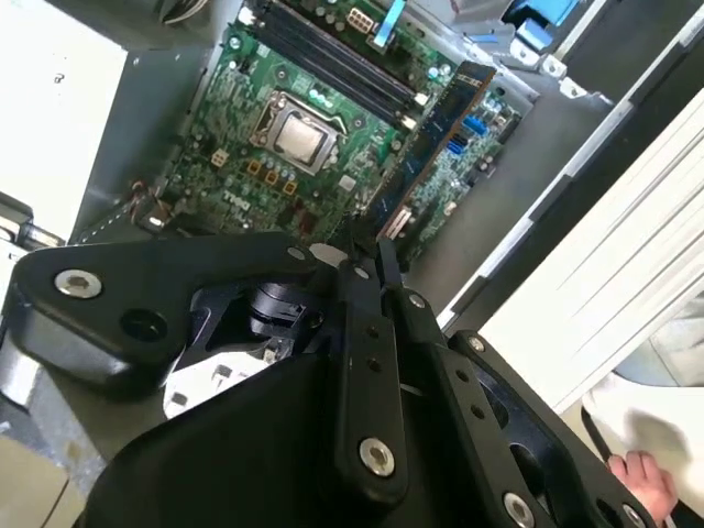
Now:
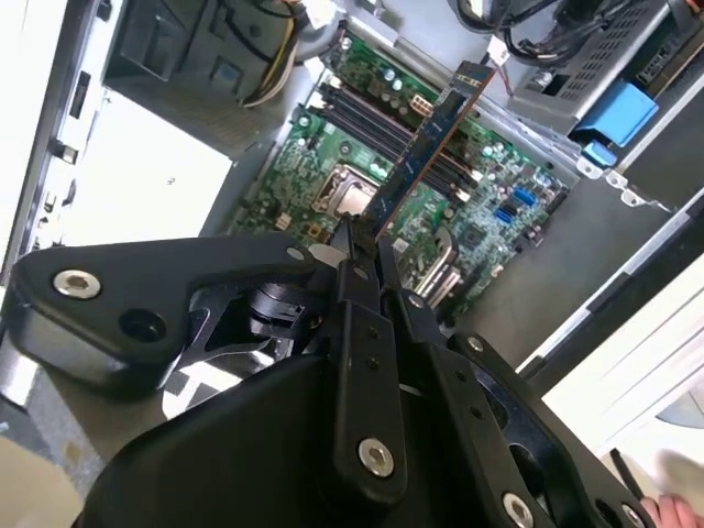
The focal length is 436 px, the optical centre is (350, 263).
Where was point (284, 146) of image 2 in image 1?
[215, 73]
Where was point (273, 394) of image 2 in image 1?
on the gripper
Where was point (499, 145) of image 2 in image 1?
[446, 67]
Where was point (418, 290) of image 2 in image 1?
hidden
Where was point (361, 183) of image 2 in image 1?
[300, 112]
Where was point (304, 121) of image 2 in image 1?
[234, 42]
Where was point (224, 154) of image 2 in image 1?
[119, 44]
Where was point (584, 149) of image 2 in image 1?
[518, 30]
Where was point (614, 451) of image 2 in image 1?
[583, 412]
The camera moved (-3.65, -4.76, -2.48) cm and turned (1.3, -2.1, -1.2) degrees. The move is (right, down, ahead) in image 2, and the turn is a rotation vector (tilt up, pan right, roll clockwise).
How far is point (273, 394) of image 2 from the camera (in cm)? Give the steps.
Match in image 1: it moves with the camera, so can't triangulate
Estimated depth ≈ 7.3 cm
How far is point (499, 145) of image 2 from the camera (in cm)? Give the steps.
Match in image 1: (446, 67)
Lens distortion: small
Without the rotation = (446, 67) rotated by (-1.3, 2.1, 1.2) degrees = (466, 79)
Shift in y = 79 - 145 = -66 px
Pixels from centre = 79 - 263 = -184 px
Depth = (focal length * move down - pixels from centre * move ahead) / shift = (436 * (-4.76) - (-184) * (-2.48)) / (-66) = (-2075.36 - 456.32) / (-66) = -2531.68 / (-66) = 38.4 cm
